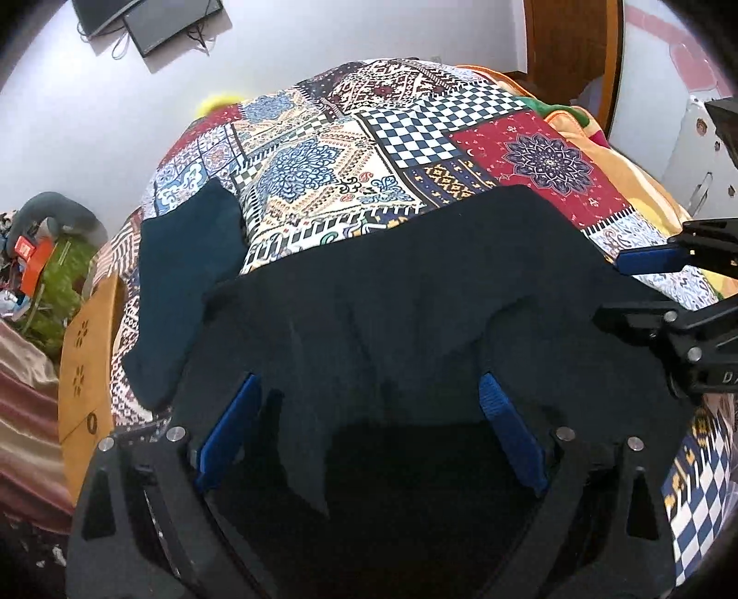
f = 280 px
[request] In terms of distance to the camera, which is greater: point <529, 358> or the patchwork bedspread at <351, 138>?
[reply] The patchwork bedspread at <351, 138>
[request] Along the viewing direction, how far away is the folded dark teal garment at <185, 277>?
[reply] ~30.5 centimeters
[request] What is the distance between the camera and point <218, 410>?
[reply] ~7.8 centimeters
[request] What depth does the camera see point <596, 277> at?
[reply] ~13.6 centimeters
